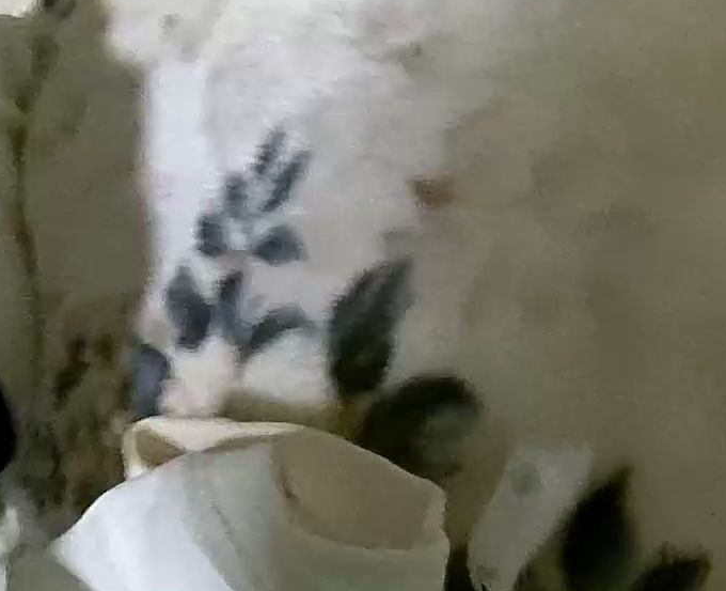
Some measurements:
Prompt: Give me the depth of the surface at column 483, row 426. Answer in a sentence.
Response: From where the picture was taken, the surface at column 483, row 426 is about 119 mm away.

Prompt: The surface at column 63, row 77 and the surface at column 59, row 459: which one is nearer to the camera? Answer in a sentence.
Response: Between the surface at column 63, row 77 and the surface at column 59, row 459, the one closer to the camera is the surface at column 59, row 459.

Prompt: Guess how far the surface at column 595, row 5 is from the lens. Answer in a sentence.
Response: The z-distance from the camera to the surface at column 595, row 5 is 117 mm.

Prompt: From the camera's point of view, is the surface at column 633, row 258 or the surface at column 293, row 235 farther away? Answer in a sentence.
Response: Of the pair the surface at column 293, row 235 and the surface at column 633, row 258, the one farther out is the surface at column 293, row 235.

Prompt: what's the real distance the surface at column 63, row 77 to the surface at column 633, row 258
Answer in a sentence.
Response: The distance of the surface at column 63, row 77 from the surface at column 633, row 258 is about 244 mm.

Prompt: Distance, the surface at column 483, row 426 to the surface at column 293, row 235? Answer in a sentence.
Response: Between the surface at column 483, row 426 and the surface at column 293, row 235, the distance is 65 mm.

Prompt: Roughly how far is the surface at column 59, row 103 from the surface at column 595, row 5 in the actual scene? Answer in a sentence.
Response: The 3D distance between the surface at column 59, row 103 and the surface at column 595, row 5 comes to 218 mm.

Prompt: the surface at column 59, row 103 further than 120 mm from cam
Response: yes

